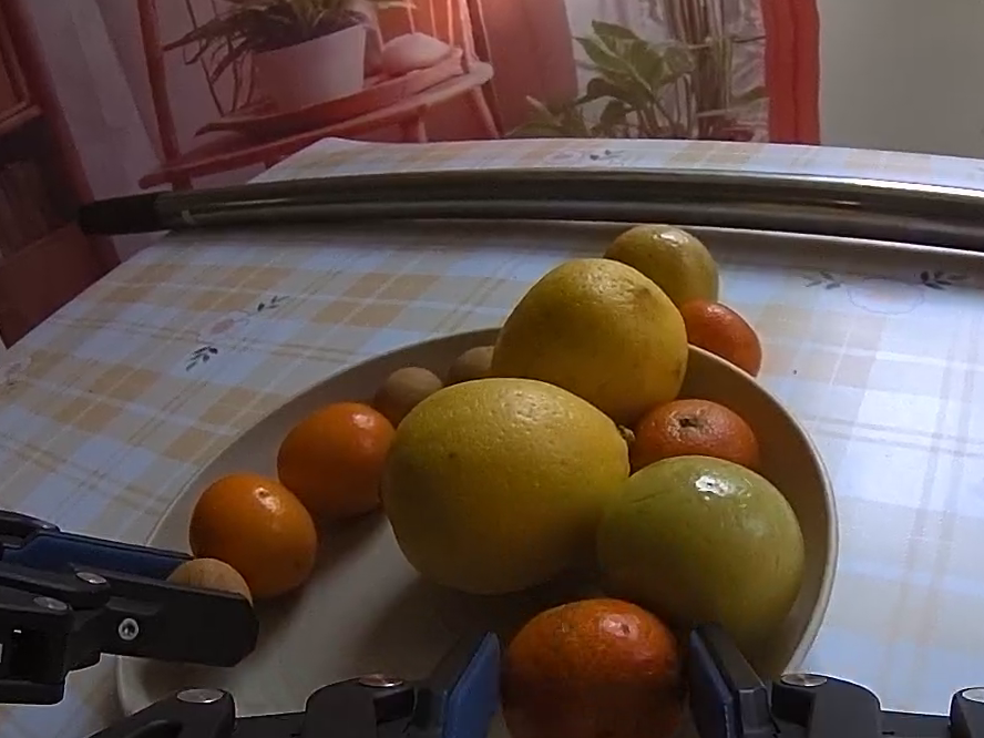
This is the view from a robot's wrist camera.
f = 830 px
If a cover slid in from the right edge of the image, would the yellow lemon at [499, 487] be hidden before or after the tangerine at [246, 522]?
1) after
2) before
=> 2) before
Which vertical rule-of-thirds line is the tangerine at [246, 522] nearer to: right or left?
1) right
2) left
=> 2) left
